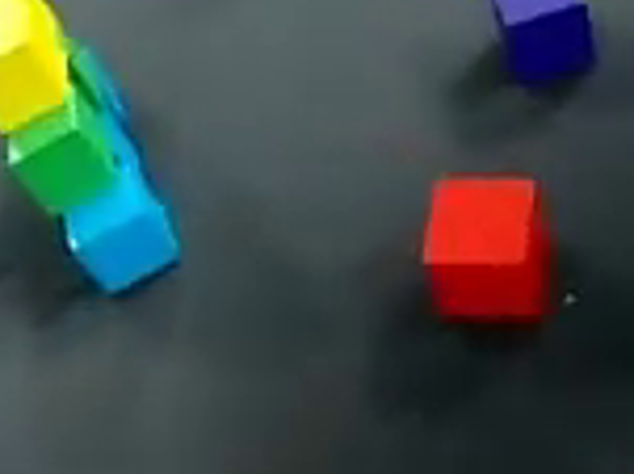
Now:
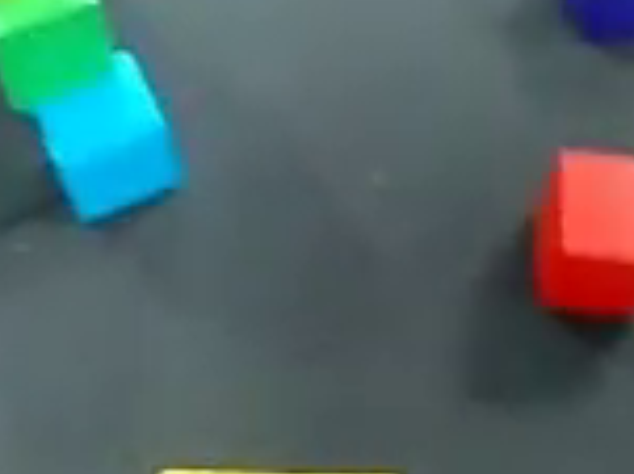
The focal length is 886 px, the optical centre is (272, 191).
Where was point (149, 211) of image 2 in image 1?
[157, 282]
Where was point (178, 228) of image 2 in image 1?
[177, 293]
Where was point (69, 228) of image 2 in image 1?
[101, 303]
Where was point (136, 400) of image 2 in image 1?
[128, 433]
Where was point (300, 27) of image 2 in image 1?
[284, 123]
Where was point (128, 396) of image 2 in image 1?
[126, 418]
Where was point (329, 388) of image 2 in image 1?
[269, 401]
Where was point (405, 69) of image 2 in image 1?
[362, 142]
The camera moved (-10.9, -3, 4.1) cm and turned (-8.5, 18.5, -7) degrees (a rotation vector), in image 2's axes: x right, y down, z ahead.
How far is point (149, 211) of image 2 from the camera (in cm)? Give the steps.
Same point in image 1: (157, 282)
Lens distortion: small
Without the rotation = (157, 282) rotated by (8.5, -18.5, 7) degrees = (-160, 117)
Disparity in x = -160 − 149 = -309 px
Pixels from centre = -160 − 272 = -432 px
Depth = (focal length × move right − pixels from centre × move ahead) ÷ disparity = (886 × (-10.9) − (-432) × 4.1) ÷ (-309) = (-9657.4 − (-1771.2)) ÷ (-309) = -7886.2 ÷ (-309) = 25.5 cm
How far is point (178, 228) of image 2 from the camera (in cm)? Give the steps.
Same point in image 1: (177, 293)
Lens distortion: small
Without the rotation = (177, 293) rotated by (8.5, -18.5, 7) degrees = (-137, 131)
Disparity in x = -137 − 178 = -315 px
Pixels from centre = -137 − 272 = -409 px
Depth = (focal length × move right − pixels from centre × move ahead) ÷ disparity = (886 × (-10.9) − (-409) × 4.1) ÷ (-315) = (-9657.4 − (-1676.9)) ÷ (-315) = -7980.5 ÷ (-315) = 25.3 cm
